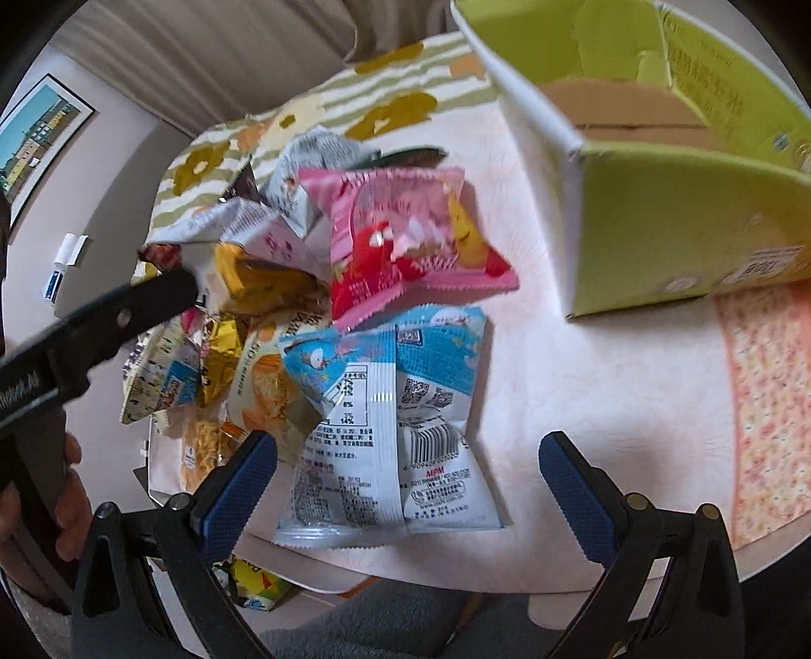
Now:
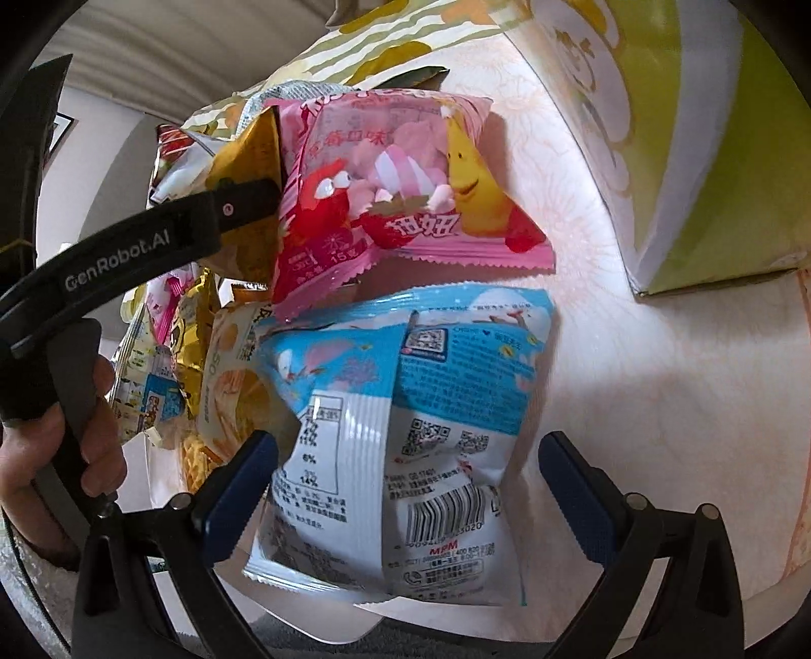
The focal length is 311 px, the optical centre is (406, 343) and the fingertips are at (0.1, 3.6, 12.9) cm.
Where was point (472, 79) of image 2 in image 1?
[468, 152]
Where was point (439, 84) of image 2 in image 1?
[441, 160]
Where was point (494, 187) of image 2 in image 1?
[477, 236]
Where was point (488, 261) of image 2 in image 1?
[475, 285]
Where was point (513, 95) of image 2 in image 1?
[498, 167]
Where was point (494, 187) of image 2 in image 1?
[477, 237]
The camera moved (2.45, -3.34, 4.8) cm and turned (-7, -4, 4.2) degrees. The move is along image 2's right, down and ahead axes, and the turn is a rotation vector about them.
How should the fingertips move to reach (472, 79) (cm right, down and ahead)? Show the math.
Same point in image 1: (468, 152)
Lens distortion: too large to triangulate
Estimated depth ≈ 16.4 cm
Right of the camera ≈ 4.9 cm
Down from the camera ≈ -19.5 cm
From the fingertips = (right, down, depth) - fingertips = (4.9, -19.5, 16.4) - (0.1, 3.6, 12.9) = (4.8, -23.1, 3.5) cm
If I closed now, would that point be between the fingertips? no
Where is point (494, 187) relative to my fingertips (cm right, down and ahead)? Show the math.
Same point in image 1: (477, 236)
Lens distortion: too large to triangulate
Estimated depth ≈ 12.2 cm
Right of the camera ≈ 3.9 cm
Down from the camera ≈ -7.0 cm
From the fingertips = (right, down, depth) - fingertips = (3.9, -7.0, 12.2) - (0.1, 3.6, 12.9) = (3.8, -10.6, -0.7) cm
If I closed now, would that point be between the fingertips? no
